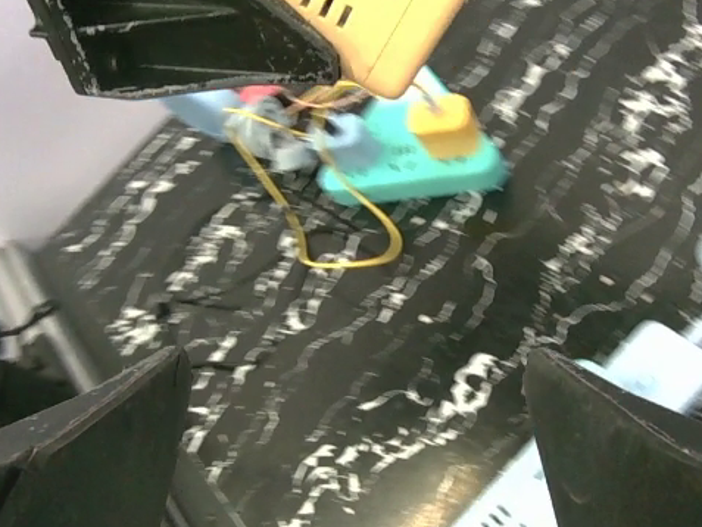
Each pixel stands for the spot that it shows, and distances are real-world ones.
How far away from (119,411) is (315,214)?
42.6cm

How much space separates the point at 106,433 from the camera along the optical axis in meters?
0.100

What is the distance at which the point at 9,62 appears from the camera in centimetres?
66.1

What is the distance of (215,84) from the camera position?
195 mm

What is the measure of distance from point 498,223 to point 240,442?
0.257 meters

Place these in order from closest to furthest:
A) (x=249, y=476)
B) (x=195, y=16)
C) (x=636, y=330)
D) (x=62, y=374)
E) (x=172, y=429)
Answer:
(x=172, y=429)
(x=195, y=16)
(x=636, y=330)
(x=249, y=476)
(x=62, y=374)

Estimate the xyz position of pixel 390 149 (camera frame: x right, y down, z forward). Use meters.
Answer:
(0.033, -0.093, 0.476)

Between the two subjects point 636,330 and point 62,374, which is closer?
point 636,330

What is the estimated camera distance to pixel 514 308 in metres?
0.395

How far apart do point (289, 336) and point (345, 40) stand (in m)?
0.312

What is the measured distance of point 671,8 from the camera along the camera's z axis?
47.2 centimetres

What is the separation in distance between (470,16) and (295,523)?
489mm

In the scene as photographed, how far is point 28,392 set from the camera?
1.605 feet

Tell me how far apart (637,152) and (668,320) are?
13.6 centimetres

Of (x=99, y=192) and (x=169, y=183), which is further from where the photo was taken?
(x=99, y=192)

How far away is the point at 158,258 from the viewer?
59.3 cm

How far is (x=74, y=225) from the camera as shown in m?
0.696

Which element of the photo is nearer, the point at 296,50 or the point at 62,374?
the point at 296,50

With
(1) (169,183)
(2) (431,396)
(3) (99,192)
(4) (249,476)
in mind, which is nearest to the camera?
(2) (431,396)

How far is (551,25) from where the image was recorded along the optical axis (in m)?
0.522

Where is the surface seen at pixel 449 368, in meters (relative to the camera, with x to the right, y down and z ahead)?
(0.068, 0.072, 0.392)

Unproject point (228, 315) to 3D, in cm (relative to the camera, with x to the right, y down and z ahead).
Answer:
(-10.7, 4.6, 50.8)

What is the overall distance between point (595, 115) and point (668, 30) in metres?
0.098
